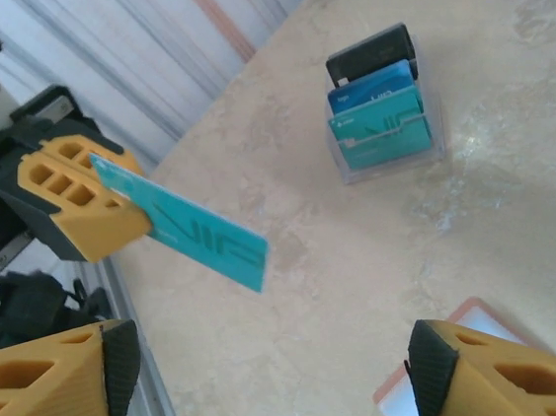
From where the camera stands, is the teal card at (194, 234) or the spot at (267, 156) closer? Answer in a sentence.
For the teal card at (194, 234) versus the spot at (267, 156), closer to the camera is the teal card at (194, 234).
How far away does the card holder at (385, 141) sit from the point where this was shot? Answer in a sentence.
Looking through the camera, the card holder at (385, 141) is about 389 mm away.
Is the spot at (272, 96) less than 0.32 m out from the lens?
No
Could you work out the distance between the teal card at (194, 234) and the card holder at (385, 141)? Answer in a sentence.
The 3D distance between the teal card at (194, 234) and the card holder at (385, 141) comes to 273 mm.
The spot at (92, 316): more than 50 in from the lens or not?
No
